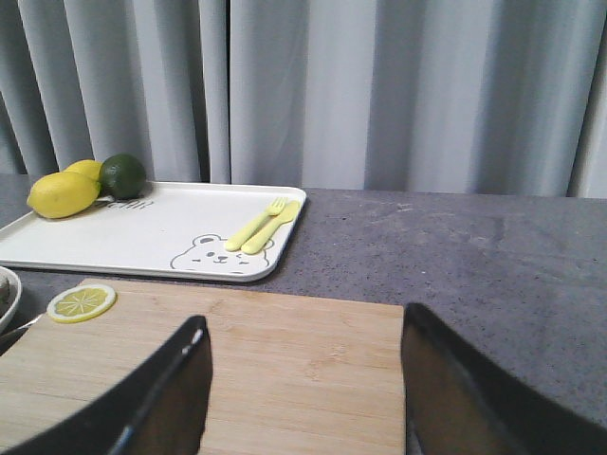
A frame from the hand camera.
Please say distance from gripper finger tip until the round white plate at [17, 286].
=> The Euclidean distance from the gripper fingertips to the round white plate at [17, 286] is 0.429 metres.
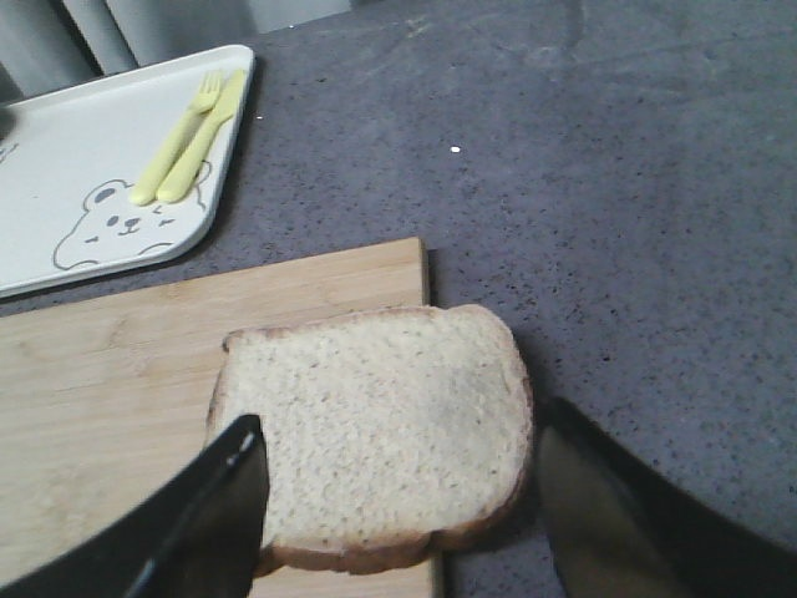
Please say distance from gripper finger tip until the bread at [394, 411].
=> The Euclidean distance from the gripper fingertips to the bread at [394, 411] is 0.130 metres.
